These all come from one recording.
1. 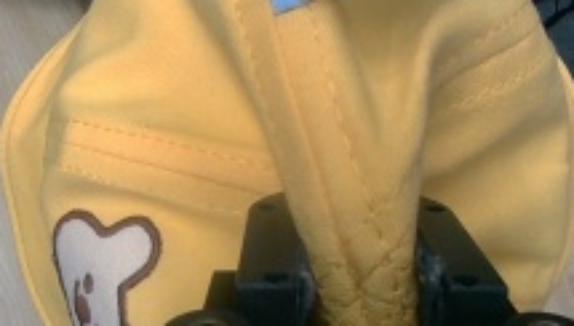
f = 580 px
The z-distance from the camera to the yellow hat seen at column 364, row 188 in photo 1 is 9 centimeters.
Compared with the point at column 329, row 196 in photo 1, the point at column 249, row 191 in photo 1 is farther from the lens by 3 centimeters.
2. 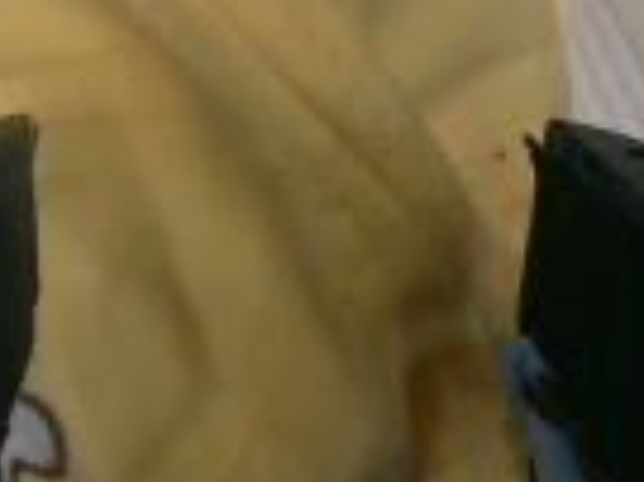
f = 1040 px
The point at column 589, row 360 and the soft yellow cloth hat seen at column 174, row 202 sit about 5 centimeters from each other.
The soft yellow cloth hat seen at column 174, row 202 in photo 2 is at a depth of 12 centimeters.
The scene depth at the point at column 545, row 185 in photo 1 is 15 centimeters.
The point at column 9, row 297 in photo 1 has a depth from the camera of 38 centimeters.
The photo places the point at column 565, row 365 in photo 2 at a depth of 10 centimeters.
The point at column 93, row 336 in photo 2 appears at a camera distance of 13 centimeters.
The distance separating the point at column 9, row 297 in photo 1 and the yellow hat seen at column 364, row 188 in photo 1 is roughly 37 centimeters.
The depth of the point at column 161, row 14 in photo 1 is 12 centimeters.
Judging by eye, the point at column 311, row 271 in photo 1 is 9 centimeters from the camera.
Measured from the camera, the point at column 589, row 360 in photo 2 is 9 centimeters away.
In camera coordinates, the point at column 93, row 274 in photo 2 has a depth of 12 centimeters.
